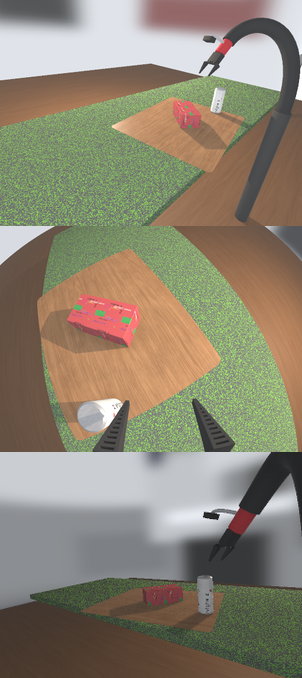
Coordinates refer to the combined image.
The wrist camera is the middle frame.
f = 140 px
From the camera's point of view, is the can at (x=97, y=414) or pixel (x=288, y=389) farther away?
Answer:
Pixel (x=288, y=389) is further.
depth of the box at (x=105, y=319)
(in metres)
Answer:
It's about 0.325 metres away.
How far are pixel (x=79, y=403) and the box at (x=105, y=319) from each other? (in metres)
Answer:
Around 0.228 metres, point to point.
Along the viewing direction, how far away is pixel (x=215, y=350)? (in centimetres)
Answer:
Its depth is about 35.3 centimetres.
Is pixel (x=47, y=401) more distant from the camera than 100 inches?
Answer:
No
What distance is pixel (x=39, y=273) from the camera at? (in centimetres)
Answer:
Estimated at 177.8 centimetres.
